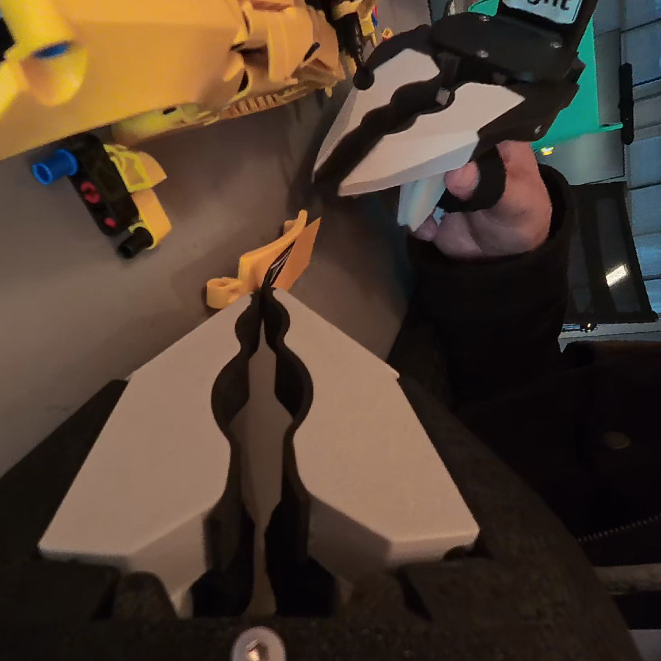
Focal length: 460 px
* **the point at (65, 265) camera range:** 99 mm
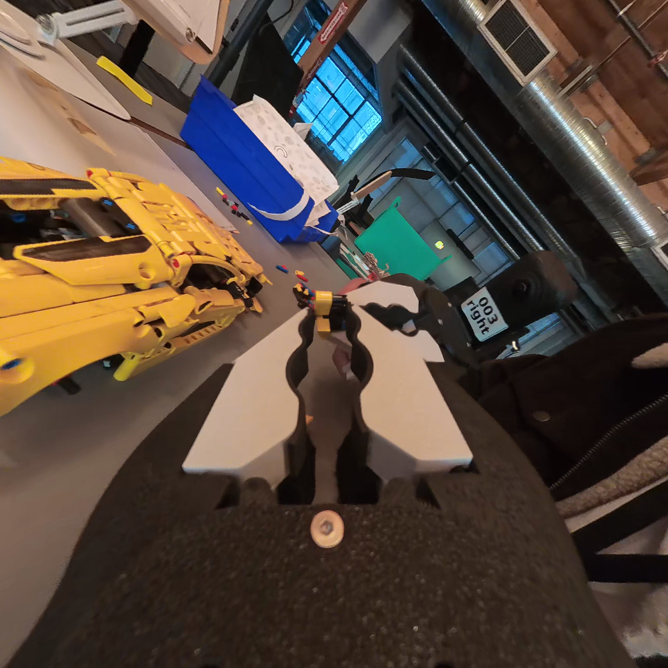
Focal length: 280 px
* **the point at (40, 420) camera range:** 122 mm
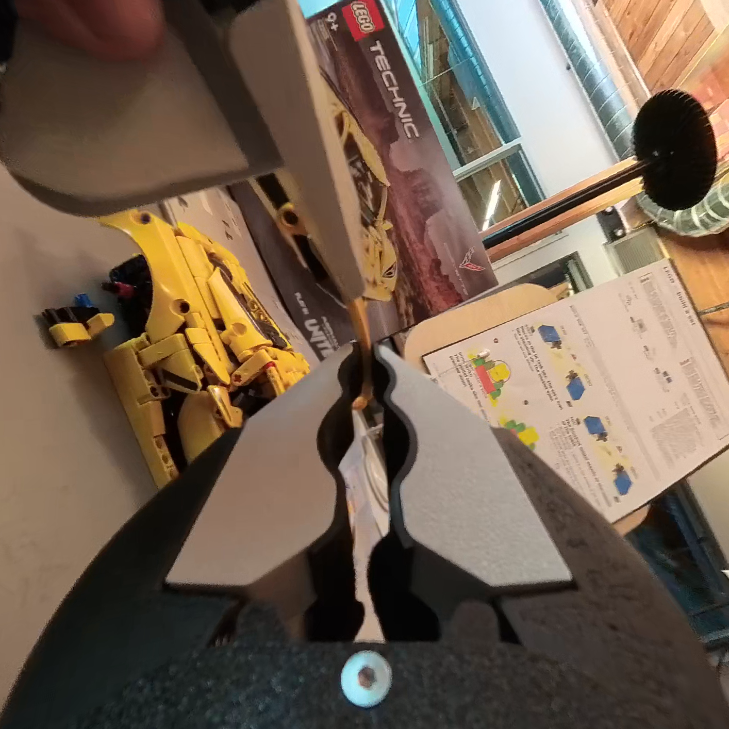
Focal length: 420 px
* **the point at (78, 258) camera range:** 223 mm
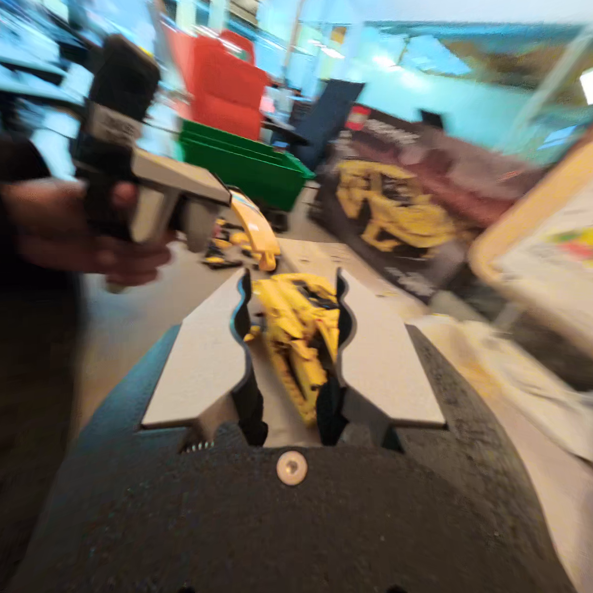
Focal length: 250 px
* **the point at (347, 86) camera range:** 1244 mm
